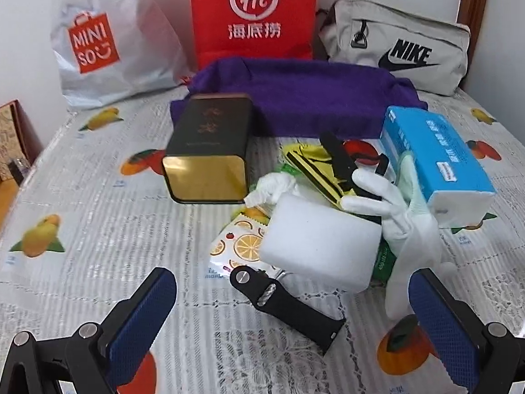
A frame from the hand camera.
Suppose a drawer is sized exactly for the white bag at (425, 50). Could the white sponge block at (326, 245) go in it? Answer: yes
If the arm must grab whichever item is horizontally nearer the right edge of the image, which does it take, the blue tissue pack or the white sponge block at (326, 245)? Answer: the blue tissue pack
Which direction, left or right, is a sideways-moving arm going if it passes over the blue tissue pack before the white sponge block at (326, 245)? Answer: left
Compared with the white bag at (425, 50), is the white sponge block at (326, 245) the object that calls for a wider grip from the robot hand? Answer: no
